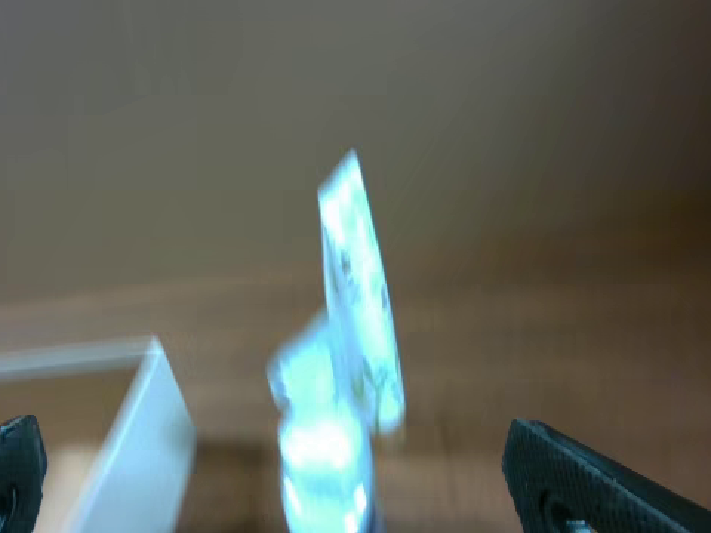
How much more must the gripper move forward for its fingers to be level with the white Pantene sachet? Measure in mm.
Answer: 182
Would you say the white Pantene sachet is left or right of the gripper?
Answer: right
